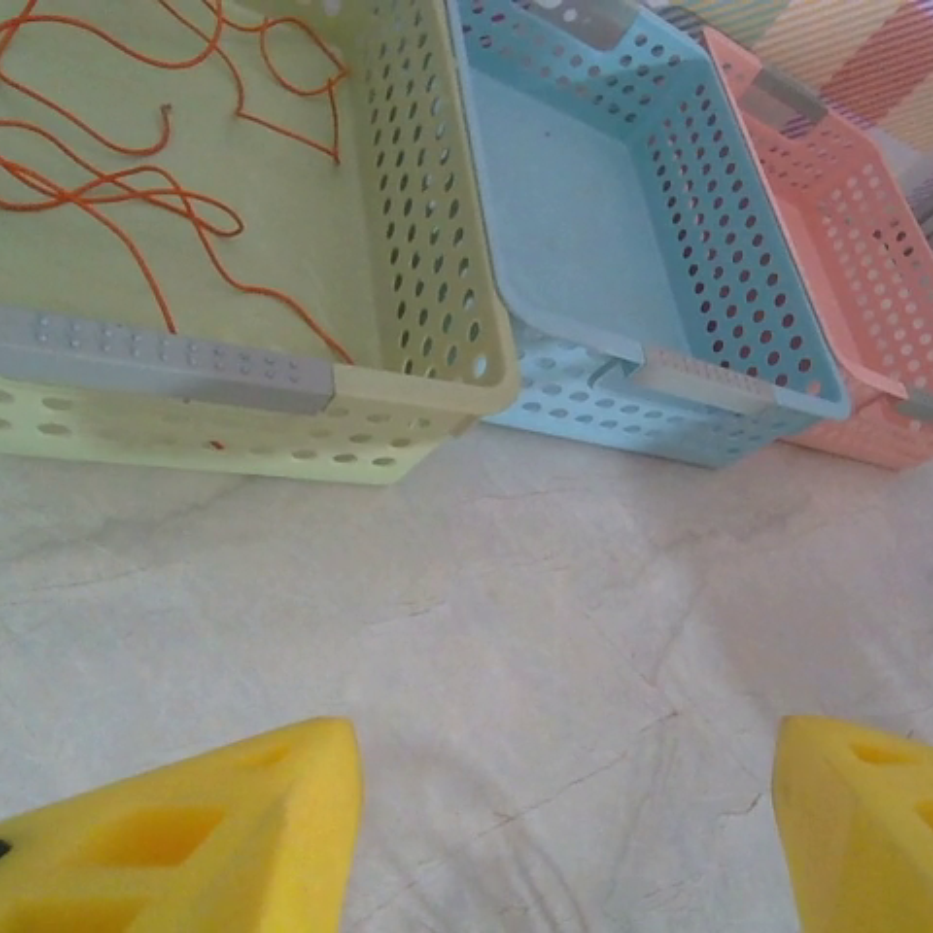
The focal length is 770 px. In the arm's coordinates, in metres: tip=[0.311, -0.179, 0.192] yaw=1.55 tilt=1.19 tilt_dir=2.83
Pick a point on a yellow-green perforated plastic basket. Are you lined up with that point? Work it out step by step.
Yellow-green perforated plastic basket: at (436, 234)
Where the gripper would land, going straight down: (198, 909)
Offset right in the picture ≈ 0.014 m
Offset up in the picture ≈ 0.232 m
Picture right, in the arm's axes = (cos(yaw), sin(yaw)) = (cos(1.55), sin(1.55)) = (0.021, 1.000)
Picture up, in the arm's axes = (-sin(yaw), cos(yaw)) = (-1.000, 0.021)
Move = offset right × picture right + offset up × picture up = 0.014 × (0.021, 1.000) + 0.232 × (-1.000, 0.021) = (-0.232, 0.019) m
Goal = tip + move = (0.311, -0.179) + (-0.232, 0.019) = (0.079, -0.160) m
Length of the move = √((-0.232)² + 0.019²) = 0.233 m
Lined up (within 0.02 m)? 0.233 ≥ 0.02, so no
